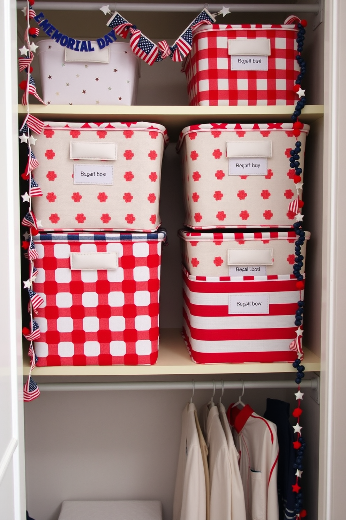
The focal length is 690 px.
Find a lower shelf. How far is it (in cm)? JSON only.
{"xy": [174, 364], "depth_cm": 187.0}
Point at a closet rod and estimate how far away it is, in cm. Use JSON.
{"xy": [180, 385], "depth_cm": 196.4}
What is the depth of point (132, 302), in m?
1.836
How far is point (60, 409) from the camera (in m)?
2.279
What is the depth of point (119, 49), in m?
1.837
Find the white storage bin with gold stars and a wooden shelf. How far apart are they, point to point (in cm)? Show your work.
White storage bin with gold stars: pixel (88, 74), depth ~ 184.0 cm
Wooden shelf: pixel (172, 115), depth ~ 182.4 cm
Gap in the image plane ~ 24.7 cm
Depth gap = 184.0 - 182.4 = 1.6 cm
Straight-line distance = sqrt(gap in the image plane**2 + depth gap**2) = sqrt(24.7**2 + 1.6**2) = 24.8 cm
